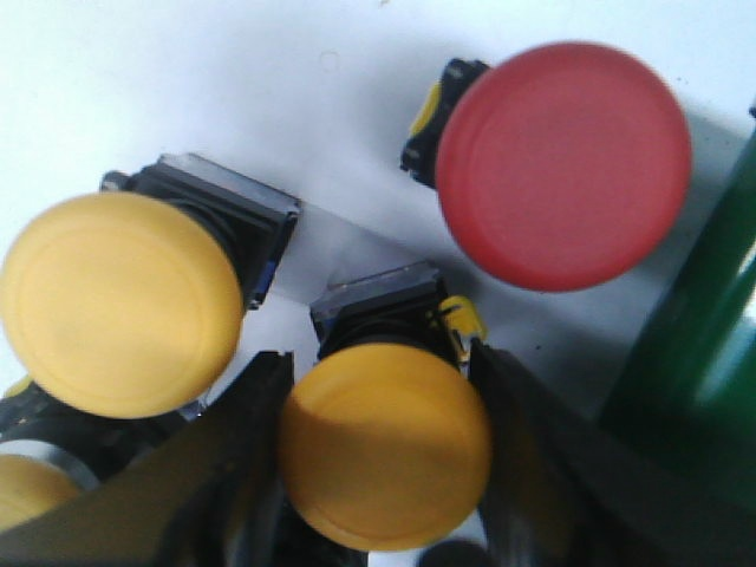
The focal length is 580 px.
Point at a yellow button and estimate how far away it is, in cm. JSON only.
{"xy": [384, 442], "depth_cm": 9.9}
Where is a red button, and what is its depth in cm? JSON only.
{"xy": [562, 165], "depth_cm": 8.7}
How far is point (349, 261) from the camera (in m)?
0.170
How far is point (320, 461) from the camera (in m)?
0.100
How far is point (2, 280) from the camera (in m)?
0.092
